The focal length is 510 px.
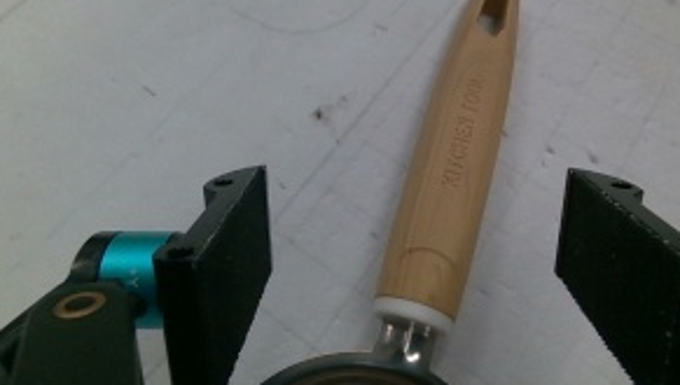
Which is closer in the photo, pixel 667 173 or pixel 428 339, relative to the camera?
pixel 428 339

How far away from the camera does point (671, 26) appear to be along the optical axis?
0.580 ft

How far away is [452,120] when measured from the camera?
14.2cm

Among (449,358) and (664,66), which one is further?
(664,66)

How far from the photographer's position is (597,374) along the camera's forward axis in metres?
0.13

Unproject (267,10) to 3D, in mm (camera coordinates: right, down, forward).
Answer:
(-26, -65, 181)

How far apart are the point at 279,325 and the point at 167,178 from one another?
5.6 centimetres

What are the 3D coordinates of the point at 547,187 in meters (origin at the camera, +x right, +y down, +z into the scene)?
(0.064, -0.001, 0.153)

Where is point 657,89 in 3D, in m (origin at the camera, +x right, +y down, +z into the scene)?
(0.109, -0.035, 0.166)

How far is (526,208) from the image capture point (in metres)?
0.15

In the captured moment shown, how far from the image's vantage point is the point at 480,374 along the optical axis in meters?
0.13

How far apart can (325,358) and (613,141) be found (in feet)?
0.37

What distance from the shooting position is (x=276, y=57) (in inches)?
6.80

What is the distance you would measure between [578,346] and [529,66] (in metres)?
0.09

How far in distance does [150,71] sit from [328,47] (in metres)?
0.06

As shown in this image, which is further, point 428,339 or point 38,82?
point 38,82

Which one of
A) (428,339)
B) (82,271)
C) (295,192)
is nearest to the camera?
(82,271)

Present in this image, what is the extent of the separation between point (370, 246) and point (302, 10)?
9.1 centimetres

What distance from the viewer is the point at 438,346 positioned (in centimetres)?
13.5

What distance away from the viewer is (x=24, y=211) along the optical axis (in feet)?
0.50

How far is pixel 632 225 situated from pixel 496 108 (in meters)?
0.08

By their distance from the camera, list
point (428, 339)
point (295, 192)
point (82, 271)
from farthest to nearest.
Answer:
point (295, 192) → point (428, 339) → point (82, 271)

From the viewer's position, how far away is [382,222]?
149 millimetres
